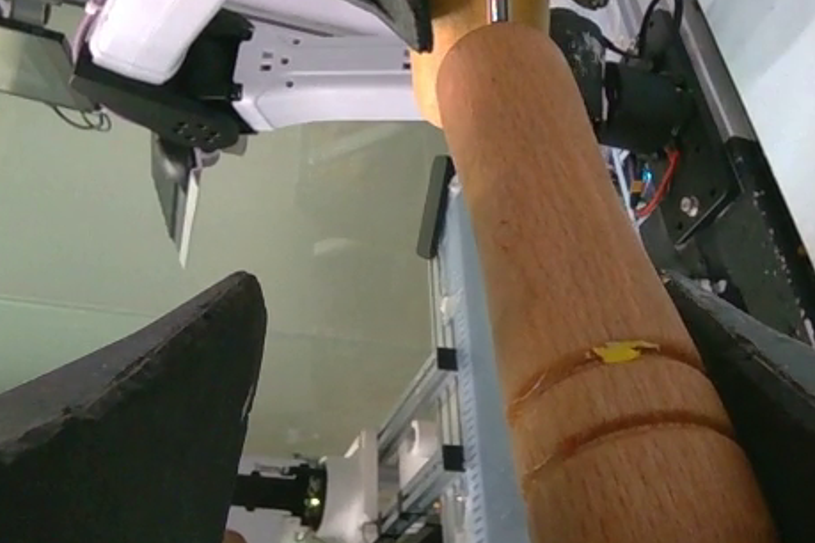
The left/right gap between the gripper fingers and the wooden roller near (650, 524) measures 2.1 cm to the right.
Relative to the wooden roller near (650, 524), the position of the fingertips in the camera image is higher.
